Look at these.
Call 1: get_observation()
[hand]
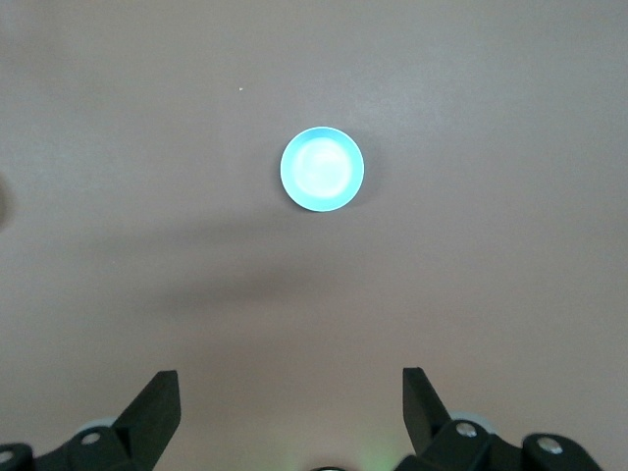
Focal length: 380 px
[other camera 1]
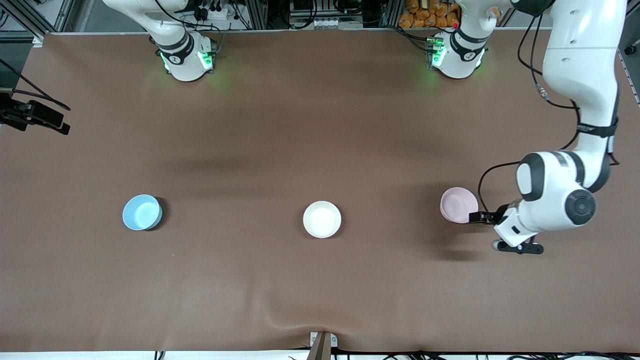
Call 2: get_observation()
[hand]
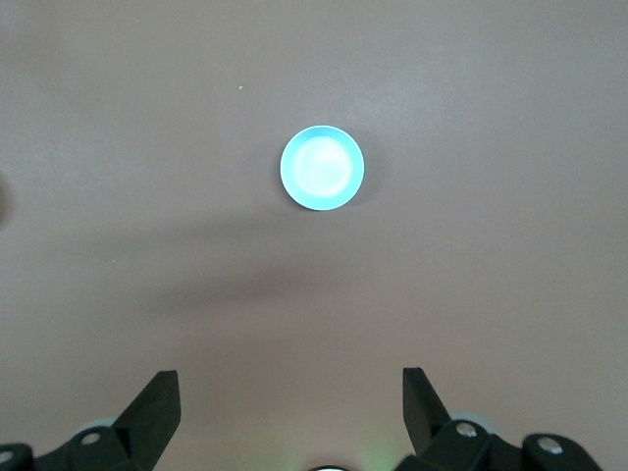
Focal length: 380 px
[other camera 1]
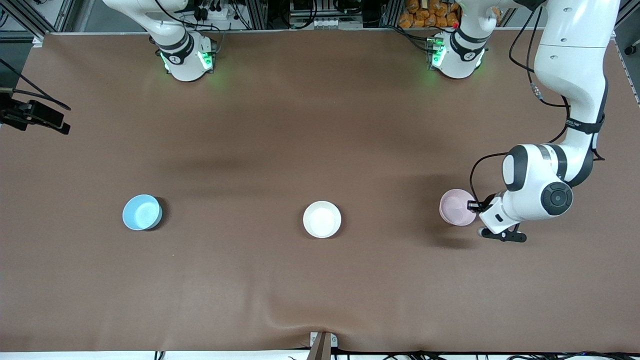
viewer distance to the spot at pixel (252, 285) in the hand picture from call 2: 63cm.
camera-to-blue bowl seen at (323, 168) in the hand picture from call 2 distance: 58cm.
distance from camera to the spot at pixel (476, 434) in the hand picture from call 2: 10cm.
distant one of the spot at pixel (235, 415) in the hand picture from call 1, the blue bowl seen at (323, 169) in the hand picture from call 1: The spot at pixel (235, 415) in the hand picture from call 1.
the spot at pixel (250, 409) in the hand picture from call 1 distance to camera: 67cm.
